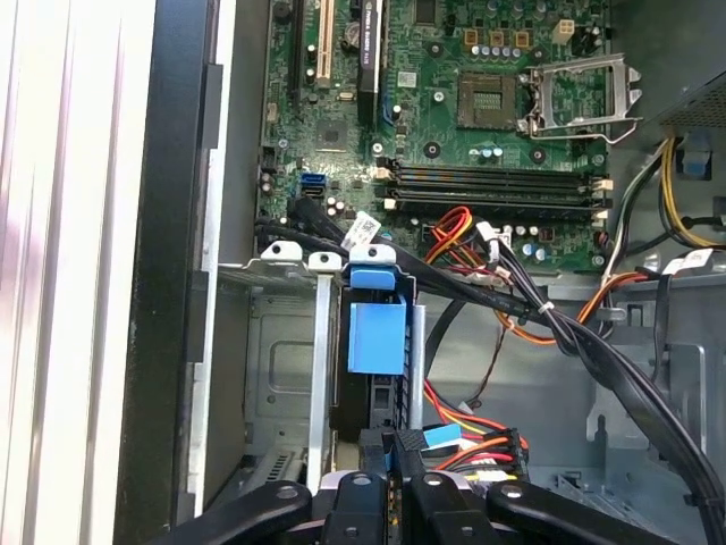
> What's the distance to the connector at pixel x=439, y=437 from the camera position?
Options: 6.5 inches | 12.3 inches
6.5 inches
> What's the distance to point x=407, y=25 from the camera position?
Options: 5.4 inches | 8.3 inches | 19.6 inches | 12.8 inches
12.8 inches
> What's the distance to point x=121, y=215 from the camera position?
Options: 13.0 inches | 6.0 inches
13.0 inches
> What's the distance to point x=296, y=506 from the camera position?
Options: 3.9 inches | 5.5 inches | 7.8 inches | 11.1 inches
3.9 inches
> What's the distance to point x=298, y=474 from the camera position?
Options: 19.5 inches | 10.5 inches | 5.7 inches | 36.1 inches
10.5 inches
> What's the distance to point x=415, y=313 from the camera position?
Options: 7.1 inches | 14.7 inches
7.1 inches
